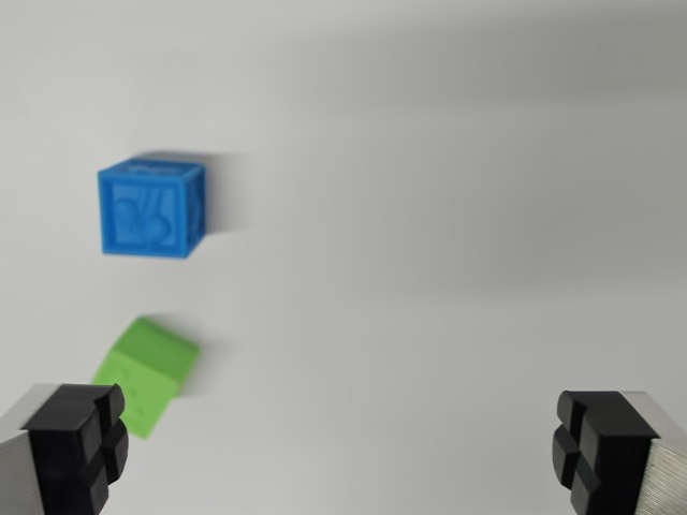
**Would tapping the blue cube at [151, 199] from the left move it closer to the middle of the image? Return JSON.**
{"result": "yes"}

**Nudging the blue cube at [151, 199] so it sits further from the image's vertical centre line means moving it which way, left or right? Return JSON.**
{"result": "left"}

